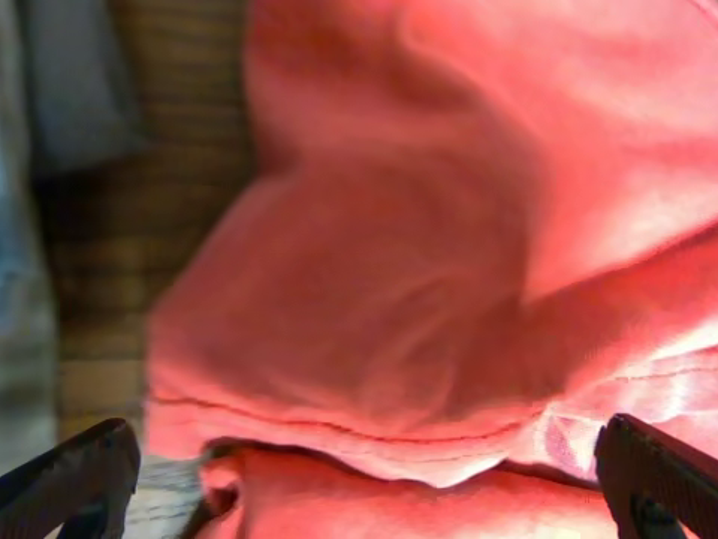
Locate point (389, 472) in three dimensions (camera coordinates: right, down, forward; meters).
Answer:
(0.008, 0.055, 0.130)

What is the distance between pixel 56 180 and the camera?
4.60 inches

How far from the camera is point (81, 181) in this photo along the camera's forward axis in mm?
118

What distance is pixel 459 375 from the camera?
131 mm

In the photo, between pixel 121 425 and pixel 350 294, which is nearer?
pixel 121 425

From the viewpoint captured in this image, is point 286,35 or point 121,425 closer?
point 121,425

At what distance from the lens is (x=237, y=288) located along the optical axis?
11.9 centimetres

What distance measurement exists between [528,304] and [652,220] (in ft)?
0.156

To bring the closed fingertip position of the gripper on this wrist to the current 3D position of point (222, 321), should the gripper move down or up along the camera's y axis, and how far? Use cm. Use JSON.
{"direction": "up", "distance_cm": 2.1}

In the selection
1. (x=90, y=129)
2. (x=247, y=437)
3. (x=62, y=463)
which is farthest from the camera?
(x=247, y=437)

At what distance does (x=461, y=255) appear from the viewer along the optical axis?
0.135m

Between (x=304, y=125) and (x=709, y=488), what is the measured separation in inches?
4.29

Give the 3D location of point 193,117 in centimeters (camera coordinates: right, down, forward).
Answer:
(-4.2, -3.9, 12.5)

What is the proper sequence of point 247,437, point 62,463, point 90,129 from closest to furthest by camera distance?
point 62,463 < point 90,129 < point 247,437

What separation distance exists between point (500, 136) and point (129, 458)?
11.8 cm

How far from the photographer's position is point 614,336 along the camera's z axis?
0.441ft

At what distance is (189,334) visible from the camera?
0.380 feet

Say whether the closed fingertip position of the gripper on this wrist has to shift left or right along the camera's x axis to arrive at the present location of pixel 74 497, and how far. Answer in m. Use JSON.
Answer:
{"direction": "left", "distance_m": 0.046}

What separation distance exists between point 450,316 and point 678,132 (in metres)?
0.094

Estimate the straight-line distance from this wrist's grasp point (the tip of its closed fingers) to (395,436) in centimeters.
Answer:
3.3

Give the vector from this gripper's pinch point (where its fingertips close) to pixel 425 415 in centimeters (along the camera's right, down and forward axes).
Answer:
(1.6, 0.4, 3.2)

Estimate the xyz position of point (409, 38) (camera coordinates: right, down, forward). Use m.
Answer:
(0.013, -0.060, 0.126)

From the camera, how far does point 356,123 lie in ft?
0.417

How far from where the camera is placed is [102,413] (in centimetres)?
12.4

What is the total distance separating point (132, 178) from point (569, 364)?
12.5 cm

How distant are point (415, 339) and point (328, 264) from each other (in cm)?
3.1
